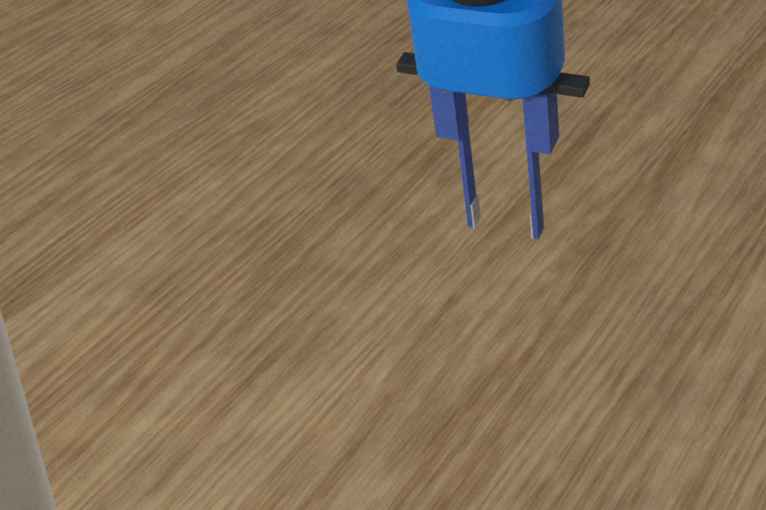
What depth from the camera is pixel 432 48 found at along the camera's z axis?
26.93 inches

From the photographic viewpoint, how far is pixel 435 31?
2.216 feet

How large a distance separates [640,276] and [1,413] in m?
0.81

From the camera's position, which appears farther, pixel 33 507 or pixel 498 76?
pixel 498 76

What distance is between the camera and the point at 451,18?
66.7cm

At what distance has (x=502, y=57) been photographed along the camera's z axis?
0.67m

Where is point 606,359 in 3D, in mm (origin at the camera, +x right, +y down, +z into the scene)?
(152, 71, 946)

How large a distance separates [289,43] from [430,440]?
2.139 feet

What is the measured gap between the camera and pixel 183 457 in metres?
0.89

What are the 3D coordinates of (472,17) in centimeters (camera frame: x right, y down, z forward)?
(4.3, -11.3, 66.3)

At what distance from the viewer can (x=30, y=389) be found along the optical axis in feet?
3.15

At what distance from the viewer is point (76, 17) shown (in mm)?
1526

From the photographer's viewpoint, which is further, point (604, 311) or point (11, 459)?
point (604, 311)

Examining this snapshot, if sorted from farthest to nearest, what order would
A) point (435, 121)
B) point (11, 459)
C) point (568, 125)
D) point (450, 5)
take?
1. point (568, 125)
2. point (435, 121)
3. point (450, 5)
4. point (11, 459)

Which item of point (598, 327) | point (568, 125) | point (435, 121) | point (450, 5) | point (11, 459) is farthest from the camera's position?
point (568, 125)

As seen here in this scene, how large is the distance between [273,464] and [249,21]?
72.5cm

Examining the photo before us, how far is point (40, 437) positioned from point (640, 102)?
635mm

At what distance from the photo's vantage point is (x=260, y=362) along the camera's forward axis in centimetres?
96.8

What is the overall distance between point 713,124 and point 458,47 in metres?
0.60

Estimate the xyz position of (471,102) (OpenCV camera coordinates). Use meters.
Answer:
(0.082, -0.141, 1.290)

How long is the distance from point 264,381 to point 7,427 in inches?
26.89

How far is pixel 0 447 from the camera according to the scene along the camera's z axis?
10.51 inches

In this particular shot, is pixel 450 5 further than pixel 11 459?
Yes
